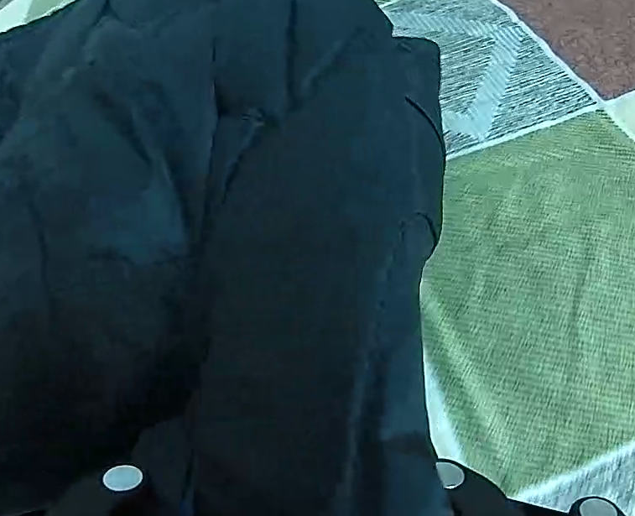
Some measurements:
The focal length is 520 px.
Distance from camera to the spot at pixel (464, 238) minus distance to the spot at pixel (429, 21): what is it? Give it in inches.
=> -2.4 inches, approximately.
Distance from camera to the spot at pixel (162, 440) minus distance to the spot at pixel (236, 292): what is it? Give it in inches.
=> -0.8 inches, approximately.
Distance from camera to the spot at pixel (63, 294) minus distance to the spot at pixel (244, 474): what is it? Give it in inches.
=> 1.7 inches, approximately.
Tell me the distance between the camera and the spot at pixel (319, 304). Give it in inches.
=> It's roughly 4.1 inches from the lens.
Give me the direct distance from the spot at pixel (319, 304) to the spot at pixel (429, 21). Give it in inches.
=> They're about 6.6 inches apart.
